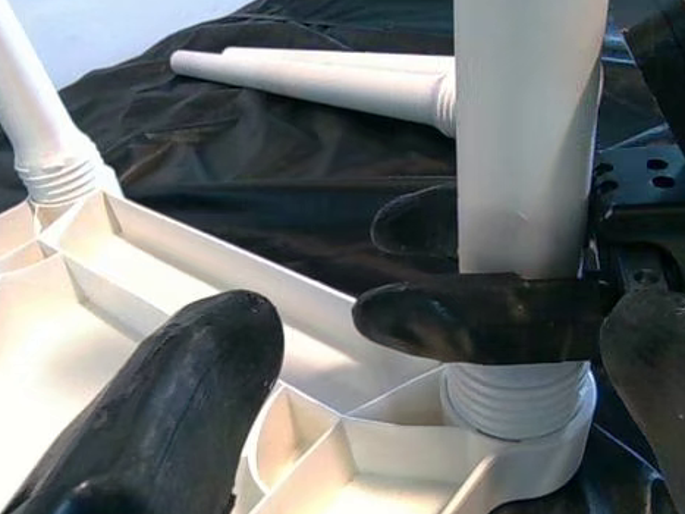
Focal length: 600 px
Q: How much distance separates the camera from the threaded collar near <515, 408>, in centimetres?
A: 18.1 cm.
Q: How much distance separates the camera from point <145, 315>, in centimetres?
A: 27.3 cm.
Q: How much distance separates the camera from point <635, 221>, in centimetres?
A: 14.3 cm.
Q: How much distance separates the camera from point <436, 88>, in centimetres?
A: 41.1 cm.
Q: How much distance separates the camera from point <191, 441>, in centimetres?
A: 7.0 cm.
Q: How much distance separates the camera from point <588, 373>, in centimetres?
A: 19.4 cm.
